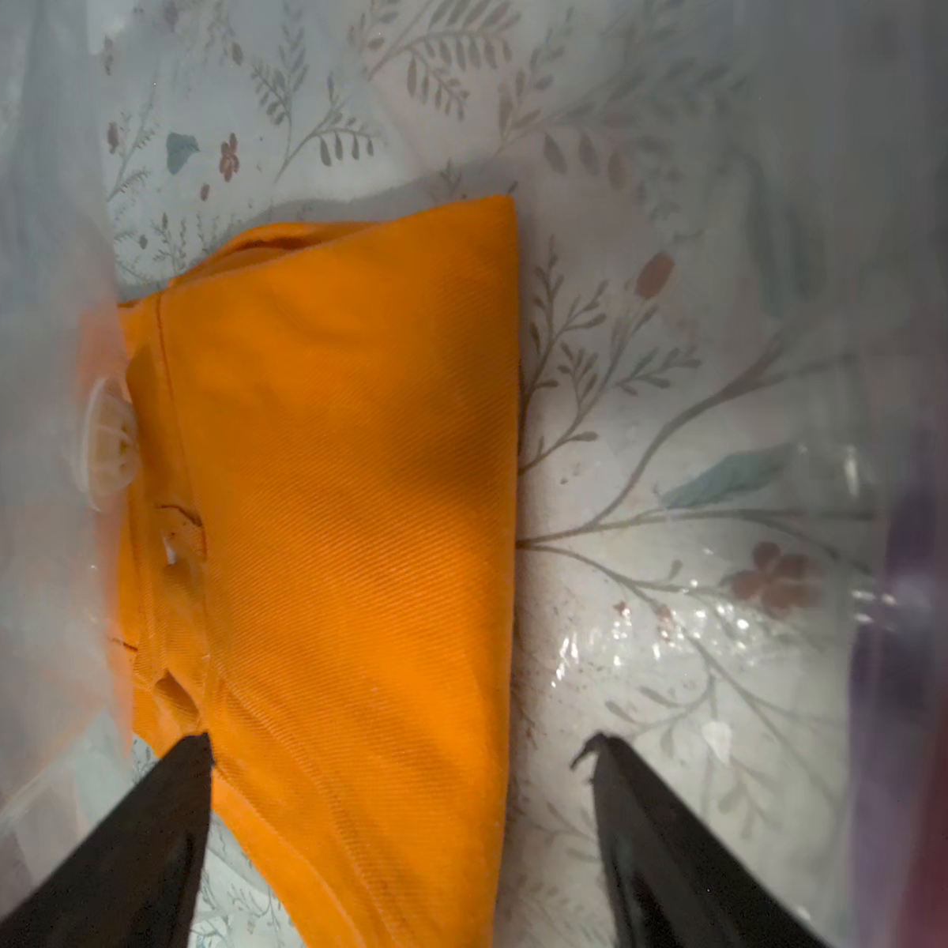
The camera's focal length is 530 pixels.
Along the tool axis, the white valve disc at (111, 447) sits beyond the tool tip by 135 millimetres.
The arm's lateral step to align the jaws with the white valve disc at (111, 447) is 123 millimetres to the left.
